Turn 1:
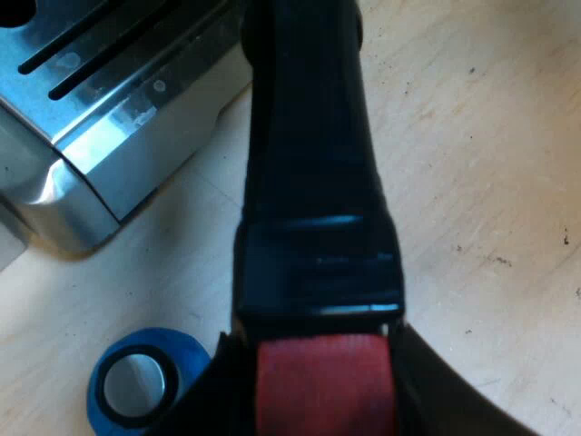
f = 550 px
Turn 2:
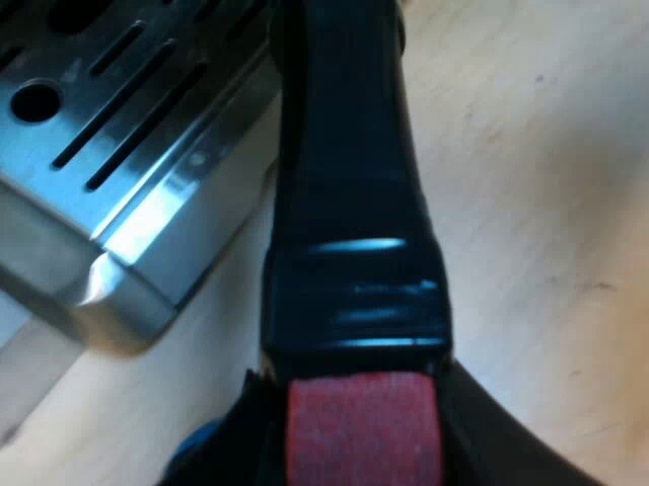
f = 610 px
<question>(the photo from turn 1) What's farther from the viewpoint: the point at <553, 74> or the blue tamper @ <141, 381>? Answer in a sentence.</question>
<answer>As for the point at <553, 74> and the blue tamper @ <141, 381>, the farther away is the point at <553, 74>.</answer>
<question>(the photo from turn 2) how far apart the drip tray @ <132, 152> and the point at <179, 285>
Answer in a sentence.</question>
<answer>distance from the drip tray @ <132, 152> to the point at <179, 285> is roughly 5.3 cm</answer>
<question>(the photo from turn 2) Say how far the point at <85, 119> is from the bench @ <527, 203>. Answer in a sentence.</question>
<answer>The distance of the point at <85, 119> from the bench @ <527, 203> is about 19.0 cm.</answer>
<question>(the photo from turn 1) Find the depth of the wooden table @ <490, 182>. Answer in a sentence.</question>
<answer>The camera sees the wooden table @ <490, 182> at a depth of 28.7 cm.</answer>
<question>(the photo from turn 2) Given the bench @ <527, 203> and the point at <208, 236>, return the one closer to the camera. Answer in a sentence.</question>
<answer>Weighing the bench @ <527, 203> against the point at <208, 236> for camera distance, the nearer is the point at <208, 236>.</answer>
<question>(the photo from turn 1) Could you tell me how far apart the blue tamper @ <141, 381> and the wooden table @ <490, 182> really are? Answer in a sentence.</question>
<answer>The real-world distance between the blue tamper @ <141, 381> and the wooden table @ <490, 182> is approximately 20.4 cm.</answer>
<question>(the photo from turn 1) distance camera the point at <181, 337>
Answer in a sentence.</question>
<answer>The image puts the point at <181, 337> at a depth of 22.3 cm.</answer>
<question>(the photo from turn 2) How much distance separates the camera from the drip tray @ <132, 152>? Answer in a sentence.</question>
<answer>The drip tray @ <132, 152> sits 22.6 cm from the camera.</answer>
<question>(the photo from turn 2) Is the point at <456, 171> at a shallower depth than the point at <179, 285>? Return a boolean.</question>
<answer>false</answer>
